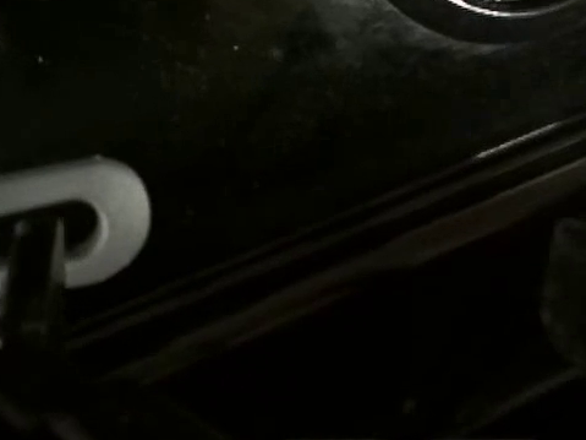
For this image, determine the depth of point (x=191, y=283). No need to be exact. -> Around 35cm
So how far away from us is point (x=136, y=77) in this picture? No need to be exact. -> Around 31cm
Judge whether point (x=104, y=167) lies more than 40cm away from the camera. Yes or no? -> No
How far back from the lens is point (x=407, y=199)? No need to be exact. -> Around 39cm
